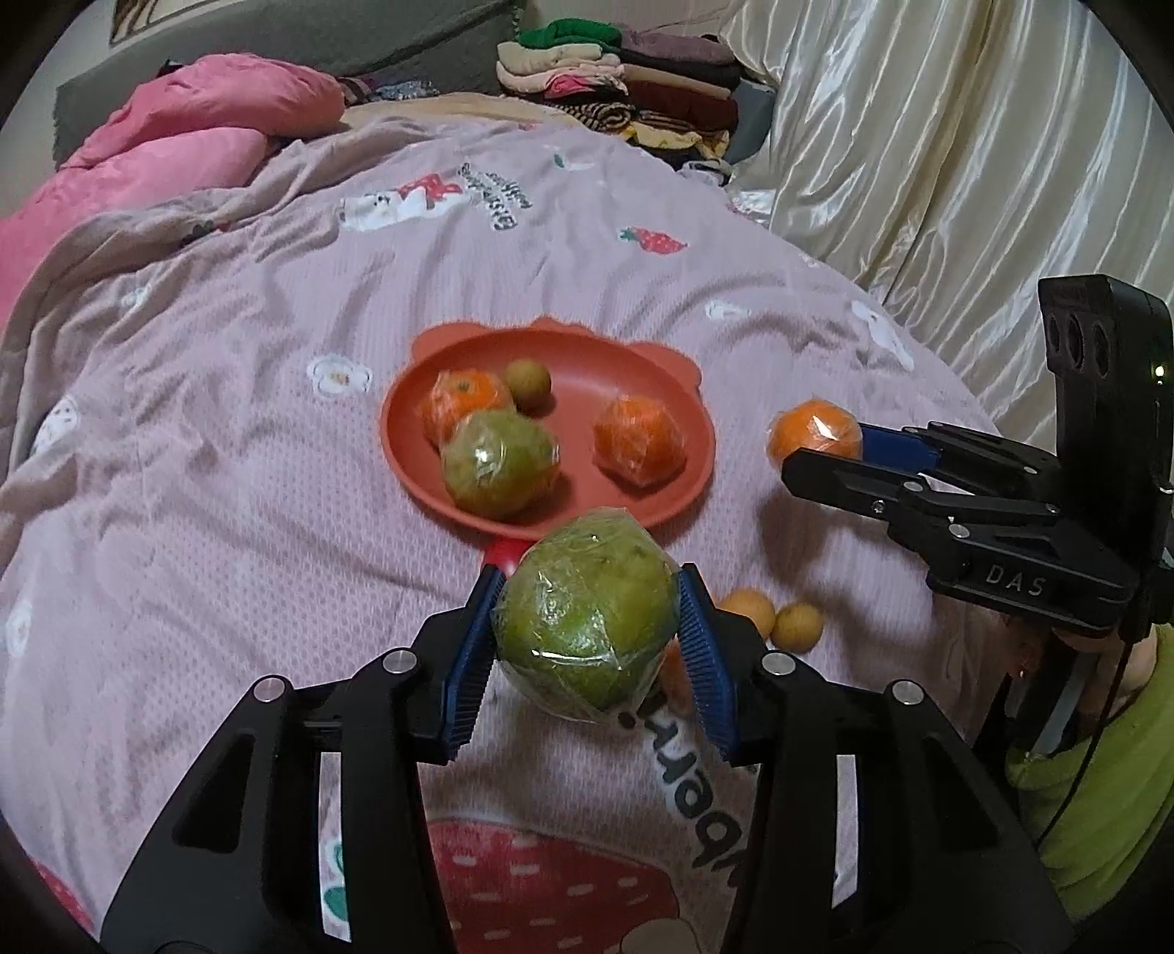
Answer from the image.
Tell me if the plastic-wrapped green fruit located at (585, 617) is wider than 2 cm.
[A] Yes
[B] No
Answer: A
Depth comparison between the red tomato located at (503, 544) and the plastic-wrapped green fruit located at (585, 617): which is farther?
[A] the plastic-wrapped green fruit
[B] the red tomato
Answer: B
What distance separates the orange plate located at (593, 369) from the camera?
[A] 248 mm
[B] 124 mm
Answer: A
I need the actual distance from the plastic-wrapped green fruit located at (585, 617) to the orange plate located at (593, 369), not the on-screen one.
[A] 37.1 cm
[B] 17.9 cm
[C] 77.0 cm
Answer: B
